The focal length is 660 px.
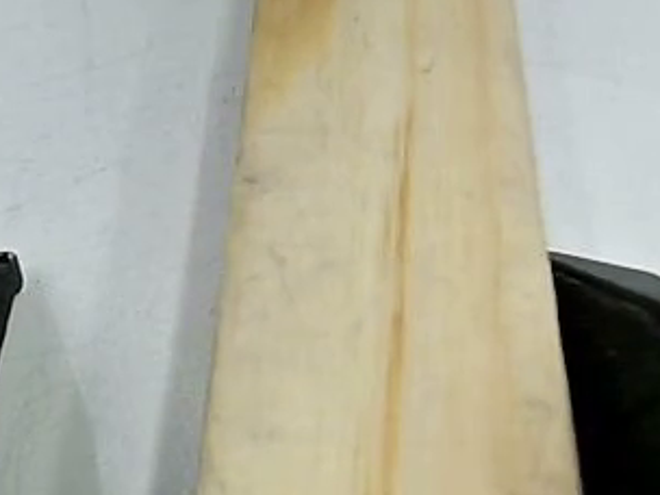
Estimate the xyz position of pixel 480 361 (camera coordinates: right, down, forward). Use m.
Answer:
(0.016, 0.012, 0.074)

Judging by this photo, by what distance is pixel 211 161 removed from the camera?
112 mm

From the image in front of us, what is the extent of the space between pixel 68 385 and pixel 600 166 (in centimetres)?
9.4

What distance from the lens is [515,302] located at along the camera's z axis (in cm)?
7.7

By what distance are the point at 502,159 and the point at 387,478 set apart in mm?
41

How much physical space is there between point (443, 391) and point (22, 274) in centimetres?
6.7

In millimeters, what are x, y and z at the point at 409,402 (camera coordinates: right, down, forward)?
(8, 16, 71)

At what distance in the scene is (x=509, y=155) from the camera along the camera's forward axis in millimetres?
85

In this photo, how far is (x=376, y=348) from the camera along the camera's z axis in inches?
2.89

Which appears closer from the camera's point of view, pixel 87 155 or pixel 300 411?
pixel 300 411

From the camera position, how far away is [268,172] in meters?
0.082

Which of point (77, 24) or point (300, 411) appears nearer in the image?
point (300, 411)

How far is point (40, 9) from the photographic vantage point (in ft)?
0.393

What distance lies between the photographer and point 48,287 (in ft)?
0.335

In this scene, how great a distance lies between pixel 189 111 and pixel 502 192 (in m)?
0.058

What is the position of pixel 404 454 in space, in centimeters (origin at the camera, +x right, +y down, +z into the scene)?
(0.8, 2.1, 6.9)

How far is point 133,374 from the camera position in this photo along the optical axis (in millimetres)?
98

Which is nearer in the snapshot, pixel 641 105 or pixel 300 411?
pixel 300 411

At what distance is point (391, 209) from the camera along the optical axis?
8.0 cm

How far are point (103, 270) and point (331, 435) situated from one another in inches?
2.06
